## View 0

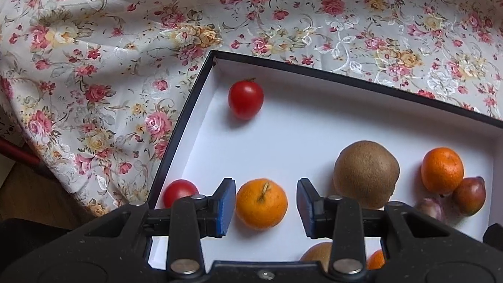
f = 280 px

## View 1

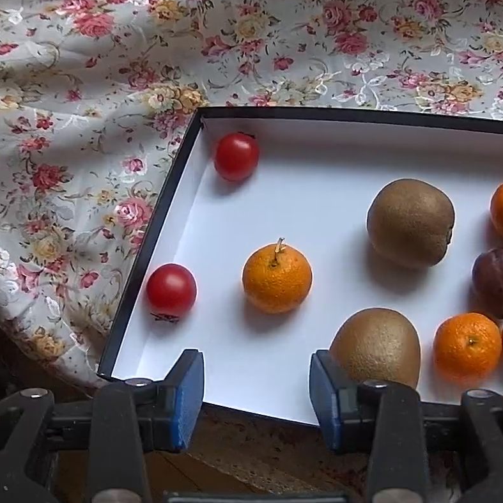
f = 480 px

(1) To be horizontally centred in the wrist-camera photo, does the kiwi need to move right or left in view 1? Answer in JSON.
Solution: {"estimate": "left"}
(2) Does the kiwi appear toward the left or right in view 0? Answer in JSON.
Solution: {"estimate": "right"}
